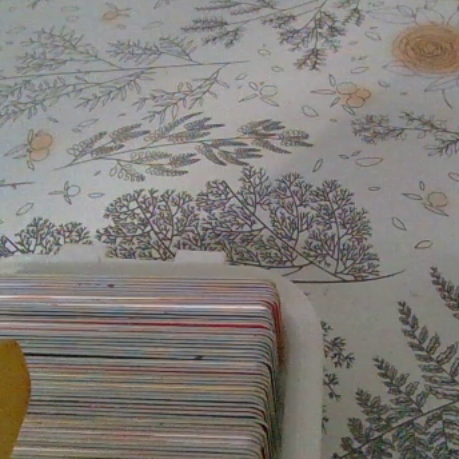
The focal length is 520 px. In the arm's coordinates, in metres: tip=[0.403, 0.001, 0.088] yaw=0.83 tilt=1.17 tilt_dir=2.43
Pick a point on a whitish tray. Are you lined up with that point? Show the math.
Whitish tray: at (300, 378)
Spot straight below the gripper: (295, 412)
Error right in the picture ≈ 0.002 m
Error up in the picture ≈ 0.007 m
Picture right, in the arm's axes = (cos(yaw), sin(yaw)) = (cos(0.83), sin(0.83)) = (0.675, 0.738)
Picture up, in the arm's axes = (-sin(yaw), cos(yaw)) = (-0.738, 0.675)
Move = error right × picture right + error up × picture up = 0.002 × (0.675, 0.738) + 0.007 × (-0.738, 0.675) = (-0.004, 0.006) m
Goal = tip + move = (0.403, 0.001) + (-0.004, 0.006) = (0.399, 0.007) m
Distance to move = √((-0.004)² + 0.006²) = 0.007 m
Lined up (within 0.02 m)? 0.007 < 0.02, so yes
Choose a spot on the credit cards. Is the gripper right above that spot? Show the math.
Credit cards: at (110, 392)
Spot straight below the gripper: (295, 412)
Error right in the picture ≈ -0.039 m
Error up in the picture ≈ 0.001 m
Picture right, in the arm's axes = (cos(yaw), sin(yaw)) = (cos(0.83), sin(0.83)) = (0.675, 0.738)
Picture up, in the arm's axes = (-sin(yaw), cos(yaw)) = (-0.738, 0.675)
Move = error right × picture right + error up × picture up = -0.039 × (0.675, 0.738) + 0.001 × (-0.738, 0.675) = (-0.027, -0.028) m
Goal = tip + move = (0.403, 0.001) + (-0.027, -0.028) = (0.376, -0.027) m
Distance to move = √((-0.027)² + (-0.028)²) = 0.039 m
Lined up (within 0.02 m)? 0.039 ≥ 0.02, so no
